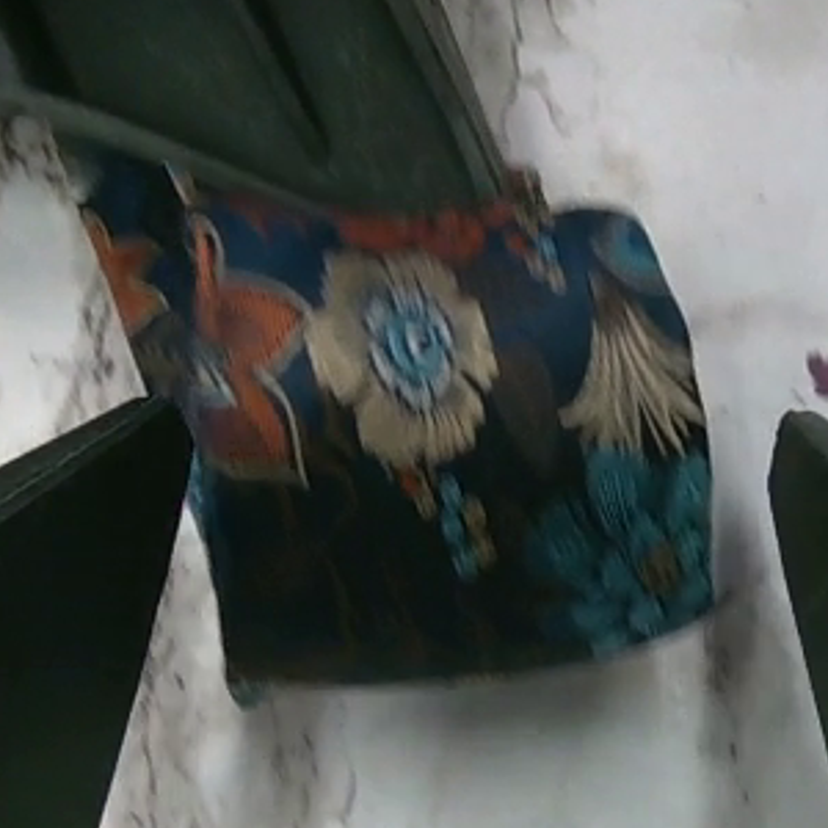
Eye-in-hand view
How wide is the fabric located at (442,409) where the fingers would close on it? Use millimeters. It measures about 59 mm.
